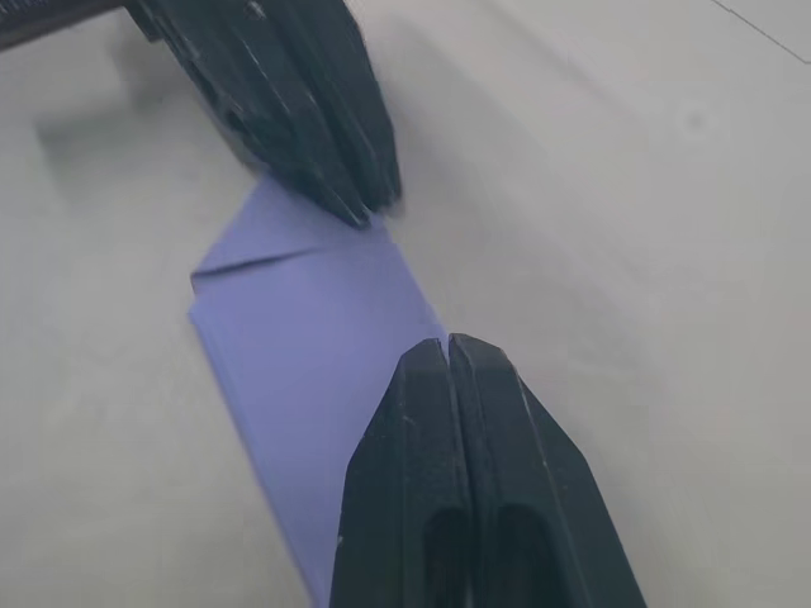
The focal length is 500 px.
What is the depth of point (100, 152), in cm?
12.8
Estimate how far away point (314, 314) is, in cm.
10.8
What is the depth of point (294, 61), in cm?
10.6
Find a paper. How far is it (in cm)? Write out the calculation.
Pixel: (308, 310)
Opposite edges: (235, 419), (441, 328)
Size in the image = √((441 − 235)² + (419 − 328)²) = 225 px
Physical size ≈ 4.7 cm
Distance = focal length × physical size / size in the image = 500 × 4.7 / 225 = 10.4 cm
